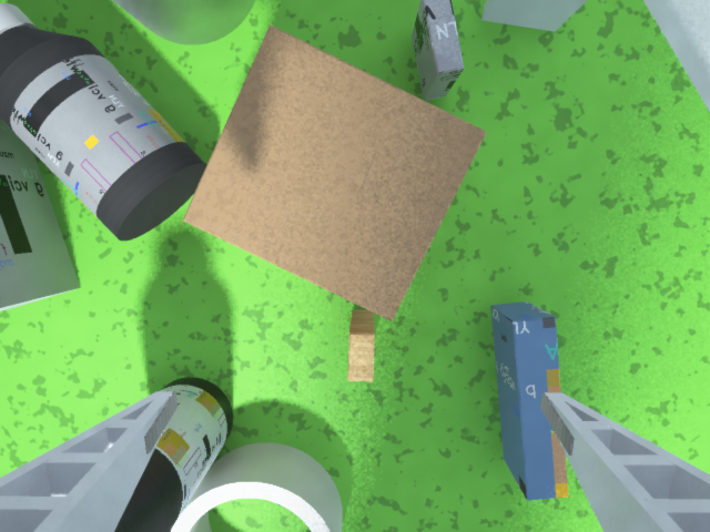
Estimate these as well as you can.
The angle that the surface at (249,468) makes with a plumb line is 0 degrees.
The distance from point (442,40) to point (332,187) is 0.09 m.
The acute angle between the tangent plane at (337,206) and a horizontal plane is 0 degrees.
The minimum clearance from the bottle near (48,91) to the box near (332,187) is 0.02 m.
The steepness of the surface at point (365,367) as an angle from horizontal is 0 degrees.
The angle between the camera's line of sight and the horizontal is 84 degrees.
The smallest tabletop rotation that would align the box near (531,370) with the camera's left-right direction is 84 degrees.
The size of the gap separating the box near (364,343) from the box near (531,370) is 0.07 m.
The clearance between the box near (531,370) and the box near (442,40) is 0.12 m.
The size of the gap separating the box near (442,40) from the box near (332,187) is 0.02 m.
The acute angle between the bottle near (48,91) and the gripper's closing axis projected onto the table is 47 degrees.
